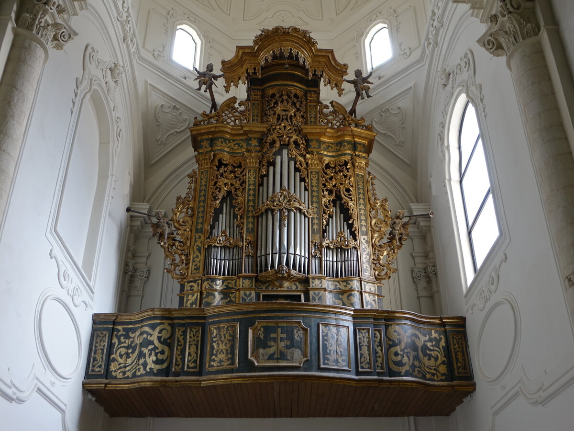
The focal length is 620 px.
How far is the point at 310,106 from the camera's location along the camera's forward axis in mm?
11695

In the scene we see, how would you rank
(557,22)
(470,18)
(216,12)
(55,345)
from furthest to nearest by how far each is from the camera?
(216,12), (470,18), (55,345), (557,22)

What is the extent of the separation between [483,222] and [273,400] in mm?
3966

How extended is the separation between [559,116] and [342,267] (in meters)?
4.54

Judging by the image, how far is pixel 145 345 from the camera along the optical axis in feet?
28.9

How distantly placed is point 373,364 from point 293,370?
3.69ft

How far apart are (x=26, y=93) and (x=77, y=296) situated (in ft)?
10.7

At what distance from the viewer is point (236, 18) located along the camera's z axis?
1448 centimetres

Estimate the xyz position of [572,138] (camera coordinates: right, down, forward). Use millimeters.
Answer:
(2710, -729, 5863)

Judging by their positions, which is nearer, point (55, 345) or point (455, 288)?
point (55, 345)

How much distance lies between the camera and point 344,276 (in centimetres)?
974

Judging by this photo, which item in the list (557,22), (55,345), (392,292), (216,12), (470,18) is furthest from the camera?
(216,12)

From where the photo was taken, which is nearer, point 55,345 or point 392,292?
point 55,345

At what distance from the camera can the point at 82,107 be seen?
9.08 m

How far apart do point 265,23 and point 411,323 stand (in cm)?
866

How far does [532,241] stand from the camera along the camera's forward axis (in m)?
6.71

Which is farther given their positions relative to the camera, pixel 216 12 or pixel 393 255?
pixel 216 12

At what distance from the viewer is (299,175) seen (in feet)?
35.3

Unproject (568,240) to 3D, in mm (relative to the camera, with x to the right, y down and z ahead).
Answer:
(2517, 224, 5520)

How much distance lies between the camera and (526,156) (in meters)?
6.89

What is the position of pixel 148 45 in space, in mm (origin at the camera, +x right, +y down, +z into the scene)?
(-2794, -3419, 12414)

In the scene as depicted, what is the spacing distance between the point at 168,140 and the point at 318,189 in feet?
12.5

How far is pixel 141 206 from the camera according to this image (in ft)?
38.3
